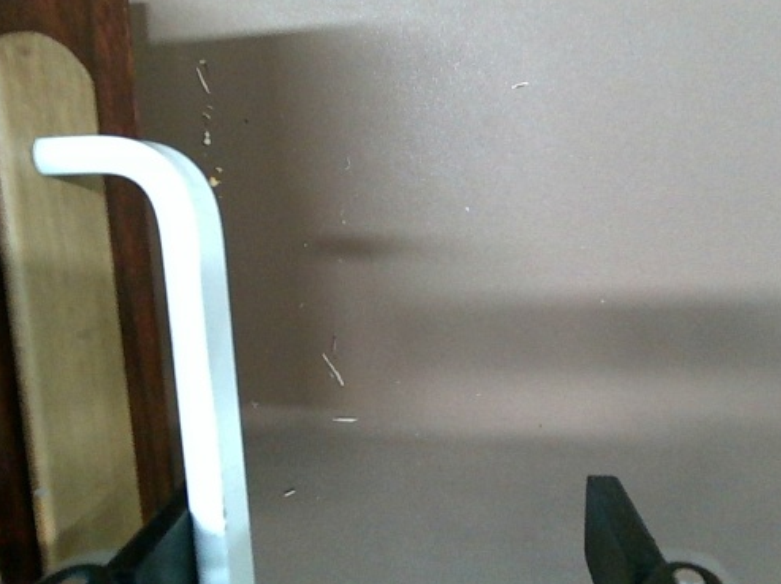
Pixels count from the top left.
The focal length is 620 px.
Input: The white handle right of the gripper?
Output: Nope.
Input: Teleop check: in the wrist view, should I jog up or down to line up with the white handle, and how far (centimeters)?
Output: Up 7.9 cm.
